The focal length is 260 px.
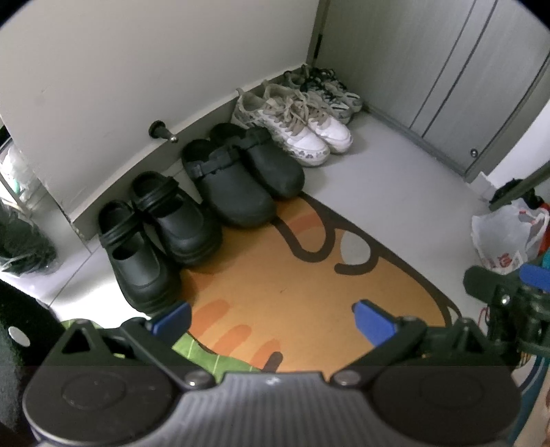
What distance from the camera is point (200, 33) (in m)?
0.388

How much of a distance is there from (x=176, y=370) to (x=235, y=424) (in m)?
0.028

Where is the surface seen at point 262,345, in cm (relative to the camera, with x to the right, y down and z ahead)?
(-1.7, 17.9, 42.2)

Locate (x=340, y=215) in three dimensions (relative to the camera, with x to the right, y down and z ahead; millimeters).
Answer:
(159, -67, 571)

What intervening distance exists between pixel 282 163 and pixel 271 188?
2.39 inches

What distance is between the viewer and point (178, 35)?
35.2 cm

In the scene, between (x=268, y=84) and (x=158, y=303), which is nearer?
(x=158, y=303)

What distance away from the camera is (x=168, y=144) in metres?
0.527

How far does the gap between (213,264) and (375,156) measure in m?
0.564

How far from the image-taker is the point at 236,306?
1.480 feet

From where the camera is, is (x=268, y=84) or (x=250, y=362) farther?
(x=268, y=84)

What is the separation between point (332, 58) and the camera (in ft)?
2.434

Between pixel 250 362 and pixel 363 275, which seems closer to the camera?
pixel 250 362

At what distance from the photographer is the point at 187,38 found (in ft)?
1.231

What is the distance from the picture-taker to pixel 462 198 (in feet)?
2.192

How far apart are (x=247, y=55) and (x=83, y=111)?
17.78 inches

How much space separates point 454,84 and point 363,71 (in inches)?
13.19

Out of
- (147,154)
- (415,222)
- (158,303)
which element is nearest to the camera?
(158,303)

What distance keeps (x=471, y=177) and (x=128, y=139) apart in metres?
1.061

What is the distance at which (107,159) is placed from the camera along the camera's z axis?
0.415 m

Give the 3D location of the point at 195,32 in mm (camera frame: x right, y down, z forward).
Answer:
(-161, -445, 376)

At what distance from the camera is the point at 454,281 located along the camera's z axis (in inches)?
20.40

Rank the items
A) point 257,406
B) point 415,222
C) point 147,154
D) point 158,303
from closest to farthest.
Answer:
point 257,406 → point 158,303 → point 147,154 → point 415,222
